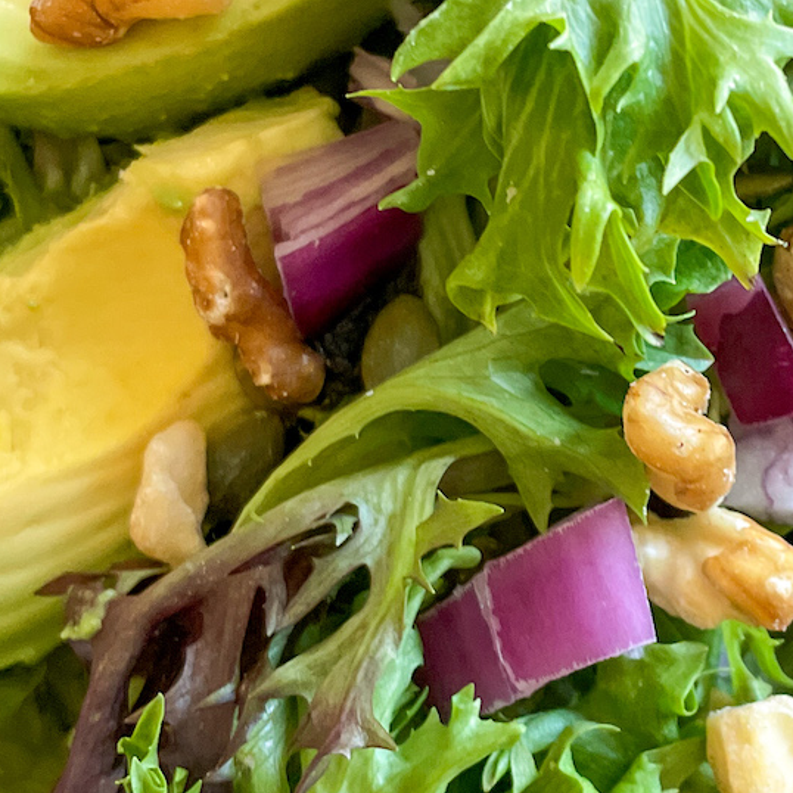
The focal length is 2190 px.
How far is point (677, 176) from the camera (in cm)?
22.1
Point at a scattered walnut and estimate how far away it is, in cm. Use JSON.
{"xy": [246, 302], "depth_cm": 25.6}
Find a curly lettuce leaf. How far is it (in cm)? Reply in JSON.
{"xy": [625, 50], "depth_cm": 22.1}
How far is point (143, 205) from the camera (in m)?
0.26
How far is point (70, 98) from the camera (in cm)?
25.7
